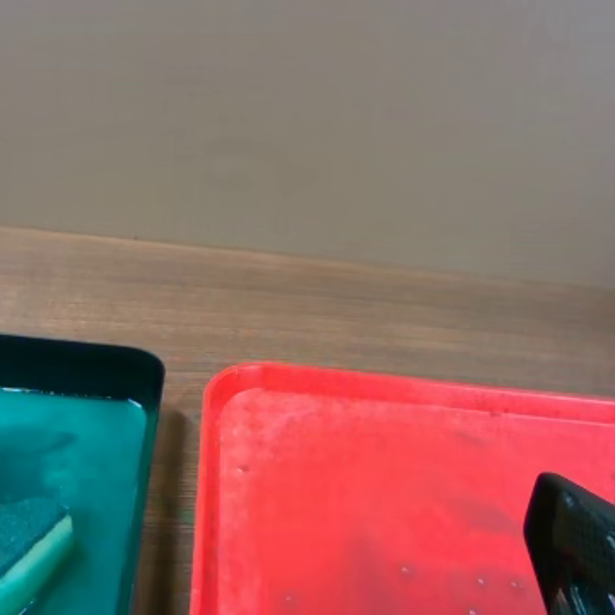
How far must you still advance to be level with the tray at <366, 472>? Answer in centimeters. 19.7 cm
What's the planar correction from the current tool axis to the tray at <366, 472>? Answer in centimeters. Right 7.2 cm, down 17.3 cm
